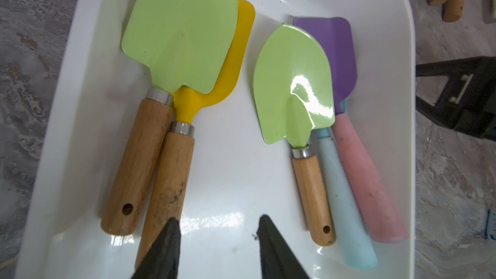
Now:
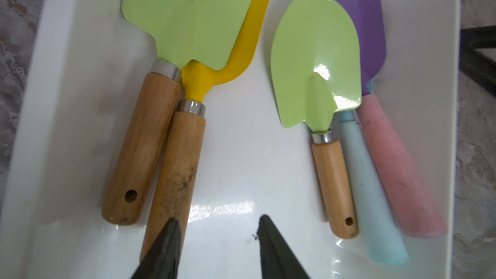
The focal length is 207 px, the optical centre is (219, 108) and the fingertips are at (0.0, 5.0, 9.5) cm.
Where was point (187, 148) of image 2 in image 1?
[178, 165]
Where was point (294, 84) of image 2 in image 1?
[274, 105]
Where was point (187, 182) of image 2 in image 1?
[177, 195]
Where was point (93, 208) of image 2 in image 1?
[92, 221]
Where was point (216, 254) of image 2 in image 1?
[207, 262]
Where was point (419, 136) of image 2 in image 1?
[385, 151]
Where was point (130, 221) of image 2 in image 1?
[126, 232]
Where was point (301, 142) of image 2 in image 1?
[282, 157]
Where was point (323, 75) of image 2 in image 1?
[300, 97]
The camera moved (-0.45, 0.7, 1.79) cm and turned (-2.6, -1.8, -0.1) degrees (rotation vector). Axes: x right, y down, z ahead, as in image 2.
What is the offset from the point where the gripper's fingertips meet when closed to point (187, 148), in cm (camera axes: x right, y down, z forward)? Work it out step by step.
Same point in image 1: (178, 165)
Lens distortion: small
Corrected for the turn = (178, 165) rotated by (2.6, 1.8, 0.1) degrees = (185, 155)
Shift in y = 155 - 148 = 7 px, too small to triangulate
Estimated depth ≈ 11.9 cm
Right of the camera ≈ -1.8 cm
Down from the camera ≈ 2.1 cm
Offset = (right, down, depth) - fingertips = (-1.8, 2.1, 11.9) - (0.0, 5.0, 9.5) = (-1.8, -2.9, 2.4) cm
Between the fingers? no
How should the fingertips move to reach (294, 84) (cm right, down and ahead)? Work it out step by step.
Same point in image 1: (274, 105)
Lens distortion: small
Corrected for the turn = (274, 105) rotated by (2.6, 1.8, 0.1) degrees = (281, 96)
Shift in x = 281 - 294 = -13 px
Pixels from centre = 281 - 219 = 62 px
Depth = (focal length · move right - pixels from centre · move ahead) / shift = (207 · (-0.45) - 62 · 1.79) / (-13) = (-93.15 - 110.98) / (-13) = -204.13 / (-13) = 15.7 cm
Right of the camera = (x - centre x) · depth / focal length = (294 - 219) · 15.7 / 207 = 5.7 cm
Down from the camera = (y - centre y) · depth / focal length = (84 - 108) · 15.7 / 207 = -1.8 cm
Offset = (right, down, depth) - fingertips = (5.7, -1.8, 15.7) - (0.0, 5.0, 9.5) = (5.7, -6.8, 6.2) cm
Between the fingers? no
